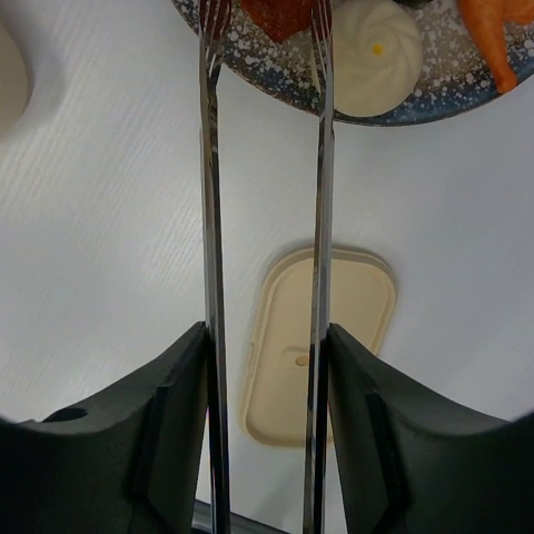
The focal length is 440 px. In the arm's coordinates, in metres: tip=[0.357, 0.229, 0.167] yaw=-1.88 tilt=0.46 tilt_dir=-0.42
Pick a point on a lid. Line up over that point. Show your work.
Lid: at (356, 323)
Going straight down, the gripper lands at: (256, 207)
Offset right in the image ≈ 0.073 m
Offset up in the image ≈ -0.092 m
Image right, in the arm's axes = (cos(yaw), sin(yaw)) = (cos(-1.88), sin(-1.88)) = (-0.304, -0.953)
Image up, in the arm's axes = (-sin(yaw), cos(yaw)) = (0.953, -0.304)
Move = offset right × image right + offset up × image up = 0.073 × (-0.304, -0.953) + (-0.092) × (0.953, -0.304) = (-0.110, -0.042) m
New position = tip + move = (0.357, 0.229) + (-0.110, -0.042) = (0.247, 0.187) m
Distance to move = √((-0.110)² + (-0.042)²) = 0.118 m
Lined up to begin with (within 0.02 m)? 0.118 ≥ 0.02, so no
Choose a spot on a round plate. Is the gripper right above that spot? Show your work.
Round plate: at (434, 100)
Going straight down, the gripper lands at: (256, 207)
Offset right in the image ≈ 0.107 m
Offset up in the image ≈ 0.067 m
Image right, in the arm's axes = (cos(yaw), sin(yaw)) = (cos(-1.88), sin(-1.88)) = (-0.304, -0.953)
Image up, in the arm's axes = (-sin(yaw), cos(yaw)) = (0.953, -0.304)
Move = offset right × image right + offset up × image up = 0.107 × (-0.304, -0.953) + 0.067 × (0.953, -0.304) = (0.031, -0.122) m
New position = tip + move = (0.357, 0.229) + (0.031, -0.122) = (0.388, 0.107) m
Distance to move = √(0.031² + (-0.122)²) = 0.126 m
Lined up (within 0.02 m)? 0.126 ≥ 0.02, so no
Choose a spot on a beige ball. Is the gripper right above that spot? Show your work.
Beige ball: at (377, 38)
Going straight down, the gripper lands at: (256, 207)
Offset right in the image ≈ 0.061 m
Offset up in the image ≈ 0.096 m
Image right, in the arm's axes = (cos(yaw), sin(yaw)) = (cos(-1.88), sin(-1.88)) = (-0.304, -0.953)
Image up, in the arm's axes = (-sin(yaw), cos(yaw)) = (0.953, -0.304)
Move = offset right × image right + offset up × image up = 0.061 × (-0.304, -0.953) + 0.096 × (0.953, -0.304) = (0.073, -0.087) m
New position = tip + move = (0.357, 0.229) + (0.073, -0.087) = (0.430, 0.142) m
Distance to move = √(0.073² + (-0.087)²) = 0.114 m
Lined up (within 0.02 m)? 0.114 ≥ 0.02, so no
